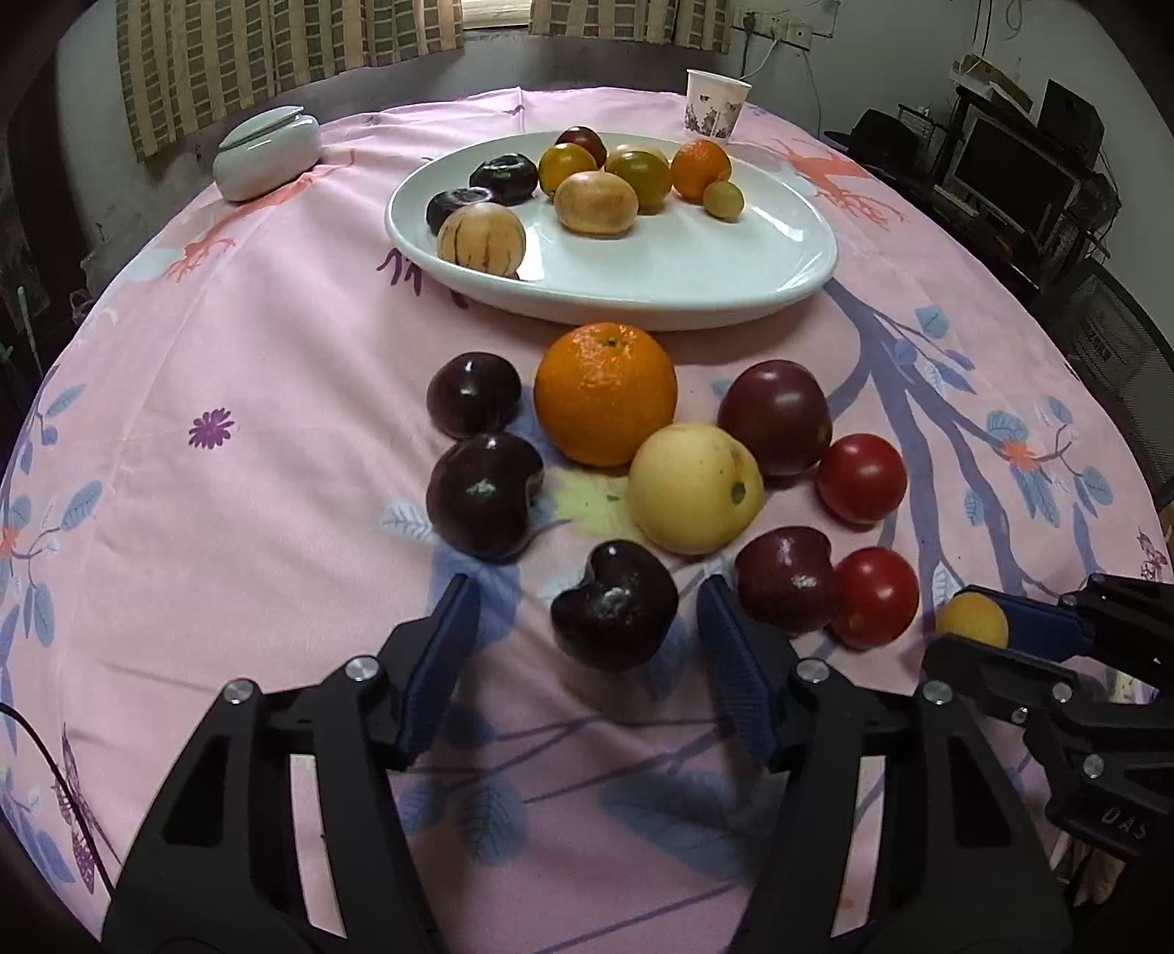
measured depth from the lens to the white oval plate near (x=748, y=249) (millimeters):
236
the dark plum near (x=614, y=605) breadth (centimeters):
2.6
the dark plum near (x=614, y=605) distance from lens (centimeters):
10.3
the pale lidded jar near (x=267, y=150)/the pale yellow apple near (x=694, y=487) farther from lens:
pale lidded jar
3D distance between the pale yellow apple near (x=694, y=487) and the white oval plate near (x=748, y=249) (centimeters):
19.6
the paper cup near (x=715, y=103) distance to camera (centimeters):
34.9
